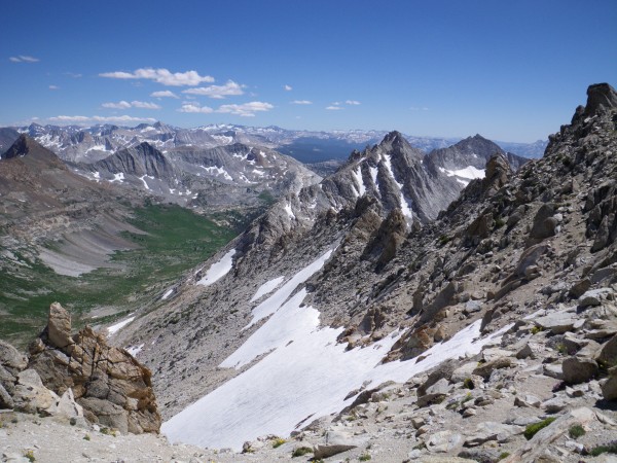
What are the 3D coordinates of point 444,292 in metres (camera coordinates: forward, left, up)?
(30.92, -9.01, -4.05)

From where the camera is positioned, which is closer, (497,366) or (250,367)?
(497,366)

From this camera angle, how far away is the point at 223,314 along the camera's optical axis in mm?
75562

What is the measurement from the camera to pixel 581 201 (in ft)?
94.1

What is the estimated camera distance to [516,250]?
3039 centimetres

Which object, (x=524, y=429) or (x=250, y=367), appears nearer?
(x=524, y=429)

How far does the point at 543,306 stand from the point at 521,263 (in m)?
5.52

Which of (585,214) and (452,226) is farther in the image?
(452,226)

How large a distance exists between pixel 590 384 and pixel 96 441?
57.6ft

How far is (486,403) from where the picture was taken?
1449 cm

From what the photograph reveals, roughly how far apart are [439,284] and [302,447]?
66.6ft

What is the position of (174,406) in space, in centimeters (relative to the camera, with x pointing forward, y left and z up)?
(4591, 1318, -1722)

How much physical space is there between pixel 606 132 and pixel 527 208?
30.5 ft

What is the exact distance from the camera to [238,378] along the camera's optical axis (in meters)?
44.2

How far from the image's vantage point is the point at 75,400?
78.4 feet

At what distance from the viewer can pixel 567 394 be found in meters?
13.1

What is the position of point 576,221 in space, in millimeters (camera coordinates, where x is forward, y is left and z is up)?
(27125, -15546, 567)

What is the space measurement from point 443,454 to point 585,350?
5.63 metres

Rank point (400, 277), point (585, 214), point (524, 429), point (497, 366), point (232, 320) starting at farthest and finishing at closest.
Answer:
1. point (232, 320)
2. point (400, 277)
3. point (585, 214)
4. point (497, 366)
5. point (524, 429)

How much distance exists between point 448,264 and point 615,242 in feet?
52.4

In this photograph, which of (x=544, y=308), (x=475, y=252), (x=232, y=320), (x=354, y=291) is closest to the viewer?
(x=544, y=308)

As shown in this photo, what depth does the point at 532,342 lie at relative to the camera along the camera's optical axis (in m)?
17.5

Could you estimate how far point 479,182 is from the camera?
54906 millimetres
